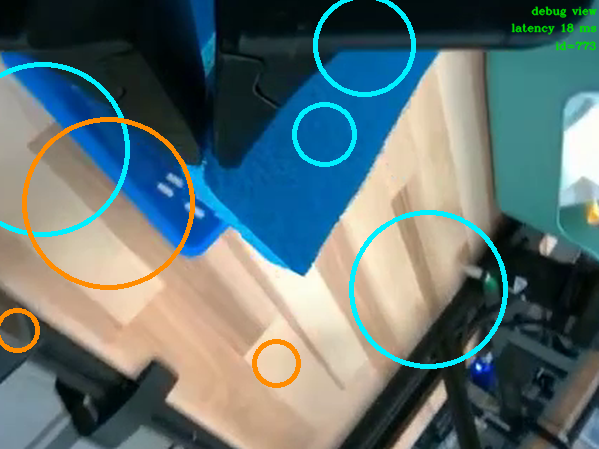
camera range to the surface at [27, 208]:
19.4 cm
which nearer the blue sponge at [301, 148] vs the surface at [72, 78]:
The surface at [72, 78]
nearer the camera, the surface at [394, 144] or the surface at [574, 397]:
The surface at [394, 144]
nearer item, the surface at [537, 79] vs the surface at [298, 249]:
The surface at [298, 249]
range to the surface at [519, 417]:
169.0 cm
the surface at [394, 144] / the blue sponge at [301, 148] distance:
25.3 cm
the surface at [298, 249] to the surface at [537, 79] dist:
32.8 cm
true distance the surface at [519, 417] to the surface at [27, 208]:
187.0 cm
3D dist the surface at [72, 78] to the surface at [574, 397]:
194.0 cm
